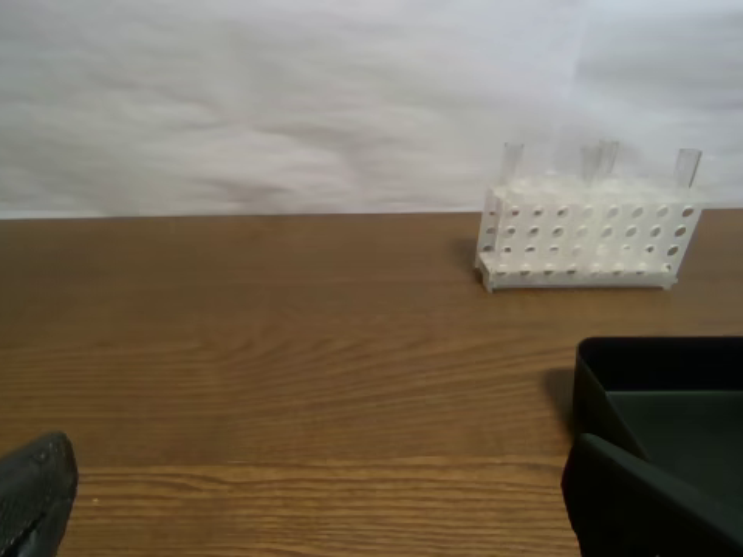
Q1. is the black tray at (x=703, y=403) more right than the gripper fingers
Yes or no?
A1. Yes.

Q2. Does the TCP fall short of the black tray at (x=703, y=403) after 50cm along its heading? Yes or no?
A2. No.

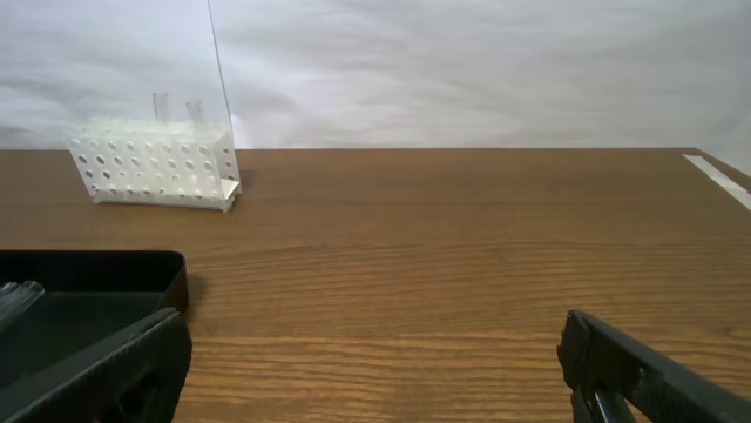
Q3. is the black tray at (x=108, y=287) more right than the gripper fingers
Yes or no?
A3. No.

Q4. Does the TCP fall short of the black tray at (x=108, y=287) after 7cm along its heading? Yes or no?
A4. Yes.

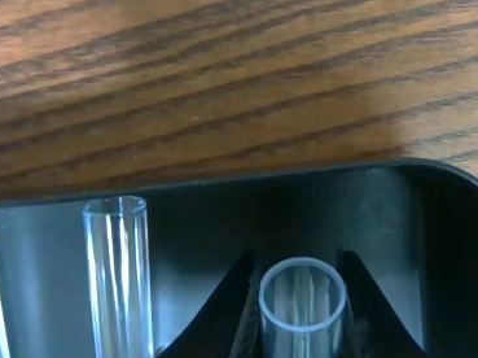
Q5. is the test tube at (x=113, y=215) more right than the gripper fingers
Yes or no?
A5. No.

Q6. Does the TCP fall short of the test tube at (x=113, y=215) after 1.2cm along its heading? Yes or no?
A6. Yes.

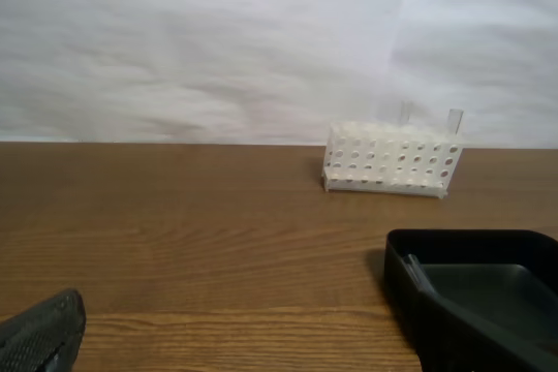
Q7. is the black tray at (x=485, y=284) more right than the gripper fingers
Yes or no?
A7. Yes.

Q8. Does the TCP fall short of the black tray at (x=485, y=284) after 8.1cm along its heading? Yes or no?
A8. Yes.

